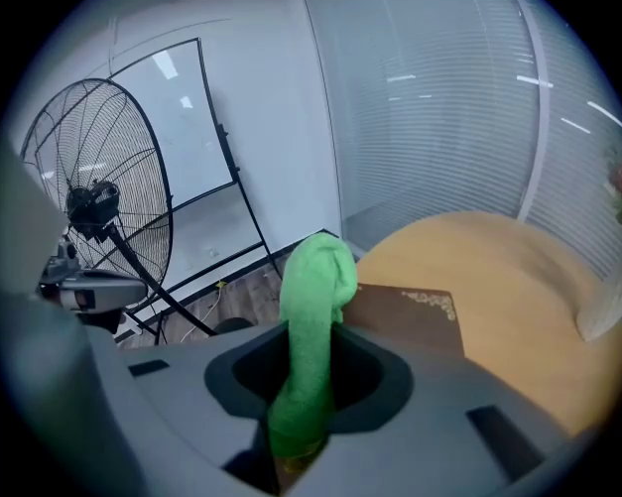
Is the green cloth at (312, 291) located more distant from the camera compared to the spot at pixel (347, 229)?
No
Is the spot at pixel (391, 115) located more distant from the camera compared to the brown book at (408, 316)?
Yes
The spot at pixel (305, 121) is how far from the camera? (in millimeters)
Roughly 999mm
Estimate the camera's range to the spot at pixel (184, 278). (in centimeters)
Roughly 109.6cm
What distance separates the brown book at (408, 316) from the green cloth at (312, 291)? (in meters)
Roughly 0.090m
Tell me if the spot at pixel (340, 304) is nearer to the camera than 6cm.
No
